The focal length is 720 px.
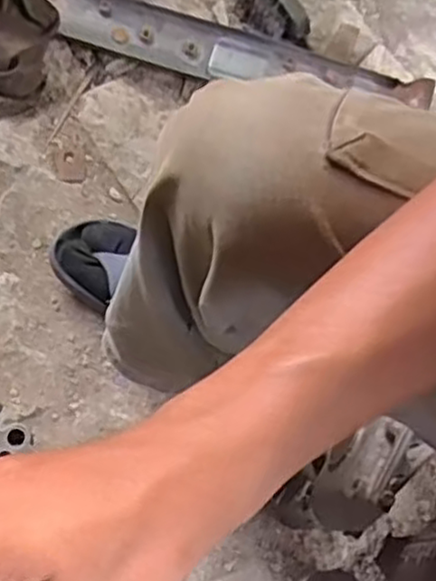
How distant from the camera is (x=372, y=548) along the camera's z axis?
0.76 metres

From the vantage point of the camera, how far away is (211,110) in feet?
1.18

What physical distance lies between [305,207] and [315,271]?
3.6cm

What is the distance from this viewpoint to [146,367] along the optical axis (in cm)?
64.2

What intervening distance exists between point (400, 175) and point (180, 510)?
0.19m

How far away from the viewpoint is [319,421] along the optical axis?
25.7 cm

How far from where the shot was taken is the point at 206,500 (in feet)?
0.77

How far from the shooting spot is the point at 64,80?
91.0cm

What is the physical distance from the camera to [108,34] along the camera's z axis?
91.5 cm

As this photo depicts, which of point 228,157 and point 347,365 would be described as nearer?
point 347,365

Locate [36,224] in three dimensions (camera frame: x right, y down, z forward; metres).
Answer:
(-0.217, -0.078, 0.852)

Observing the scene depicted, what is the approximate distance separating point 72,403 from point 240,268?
1.542 feet

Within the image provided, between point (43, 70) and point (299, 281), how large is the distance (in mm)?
659

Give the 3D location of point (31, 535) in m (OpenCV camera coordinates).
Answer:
(-0.057, 0.074, 0.208)

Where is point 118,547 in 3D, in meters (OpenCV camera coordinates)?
(-0.031, 0.080, 0.216)

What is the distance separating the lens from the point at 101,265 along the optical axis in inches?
30.29

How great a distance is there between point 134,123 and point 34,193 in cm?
14.9

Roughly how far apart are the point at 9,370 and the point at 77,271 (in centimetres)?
13.5

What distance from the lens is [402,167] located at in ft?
1.12
